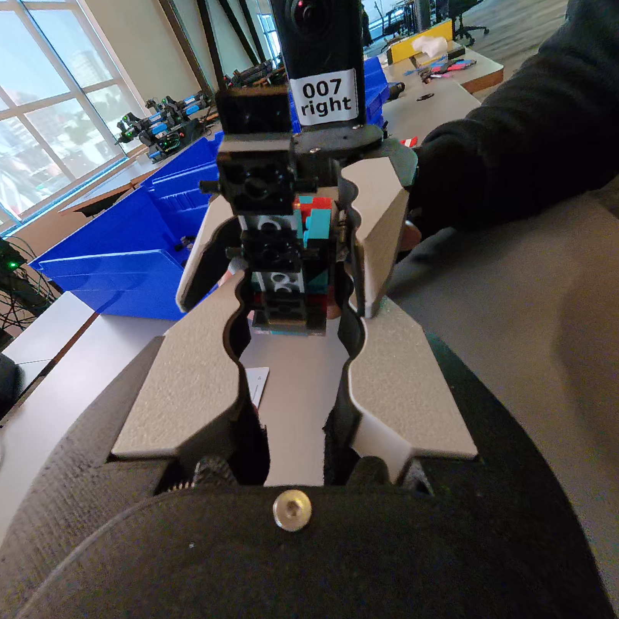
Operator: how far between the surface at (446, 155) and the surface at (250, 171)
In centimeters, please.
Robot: 23.3 centimeters.
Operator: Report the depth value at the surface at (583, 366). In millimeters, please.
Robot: 180 millimeters.
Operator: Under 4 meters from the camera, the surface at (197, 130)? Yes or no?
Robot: Yes.
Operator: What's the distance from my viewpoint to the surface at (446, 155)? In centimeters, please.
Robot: 25.4 centimeters.
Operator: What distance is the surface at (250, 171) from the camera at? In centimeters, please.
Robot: 7.8 centimeters.
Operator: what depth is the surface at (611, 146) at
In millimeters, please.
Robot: 245 millimeters.
